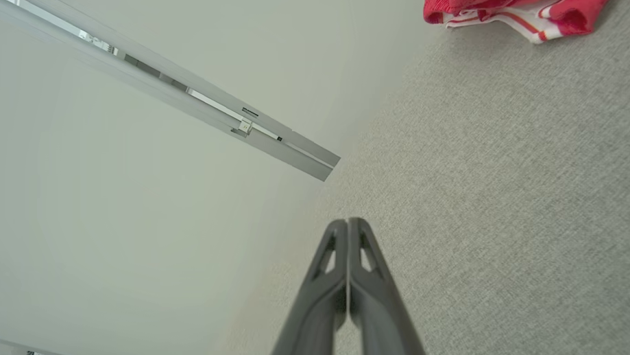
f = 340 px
Estimate the camera's range to pixel (223, 2). Measure in cm. Reply in plain English.
The depth of pixel (223, 2) is 65.6 cm.
Camera distance of pixel (399, 28)? Measure in cm. Reply in plain English.
Pixel (399, 28) is at a depth of 68.6 cm.
Pixel (399, 28) to pixel (406, 279), how far? Measure in cm. Reply in plain English.
The distance from pixel (399, 28) to pixel (406, 279) is 59.3 cm.
From where this photo was taken, how far away is pixel (182, 134)? Measure in cm. Reply in plain English.
From where the picture was taken, pixel (182, 134) is about 77.3 cm away.
How far would I have to move to get from pixel (223, 2) to pixel (44, 249) in a straight line? Measure in cm. Reply in plain English.
Between pixel (223, 2) and pixel (44, 249), the distance is 78.0 cm.
